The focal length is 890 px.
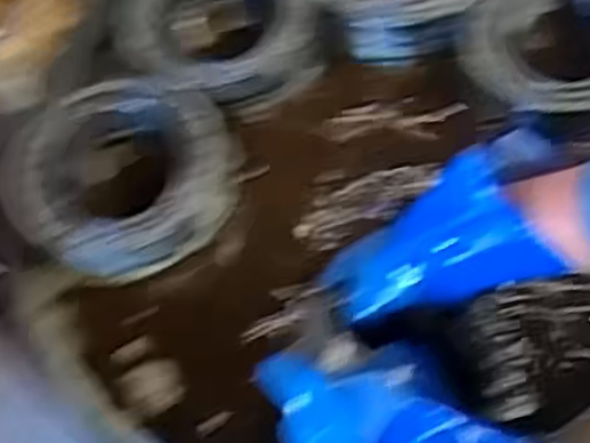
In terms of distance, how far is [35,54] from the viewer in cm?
95.8

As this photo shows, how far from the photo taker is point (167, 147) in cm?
75.5

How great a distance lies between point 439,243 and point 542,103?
0.594ft

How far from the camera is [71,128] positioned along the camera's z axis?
735 mm

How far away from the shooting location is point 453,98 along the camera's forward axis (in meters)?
0.698

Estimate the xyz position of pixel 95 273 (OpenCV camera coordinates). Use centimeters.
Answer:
(-15.1, 3.9, 68.5)

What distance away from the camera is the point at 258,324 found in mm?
659

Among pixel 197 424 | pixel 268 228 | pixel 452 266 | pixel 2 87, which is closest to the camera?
pixel 452 266

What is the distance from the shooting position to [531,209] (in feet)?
1.633

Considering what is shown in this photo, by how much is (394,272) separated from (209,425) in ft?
0.587

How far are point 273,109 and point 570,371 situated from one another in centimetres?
30.9

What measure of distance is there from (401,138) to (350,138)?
0.131 ft

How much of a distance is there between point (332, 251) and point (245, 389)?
123mm

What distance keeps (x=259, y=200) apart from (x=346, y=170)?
0.072m

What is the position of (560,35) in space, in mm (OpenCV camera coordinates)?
(205, -143, 671)

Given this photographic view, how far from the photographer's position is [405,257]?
544 millimetres

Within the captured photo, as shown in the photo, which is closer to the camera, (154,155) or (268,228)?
(268,228)

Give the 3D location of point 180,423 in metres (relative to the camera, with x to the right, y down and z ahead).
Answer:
(-0.079, 0.141, 0.627)

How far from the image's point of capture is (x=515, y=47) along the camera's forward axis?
68.2 cm

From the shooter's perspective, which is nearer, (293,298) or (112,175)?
(293,298)

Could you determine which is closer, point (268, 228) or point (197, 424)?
point (197, 424)

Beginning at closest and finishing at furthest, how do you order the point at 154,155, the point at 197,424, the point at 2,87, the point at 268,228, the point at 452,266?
the point at 452,266
the point at 197,424
the point at 268,228
the point at 154,155
the point at 2,87

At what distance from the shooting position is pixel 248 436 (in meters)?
0.617
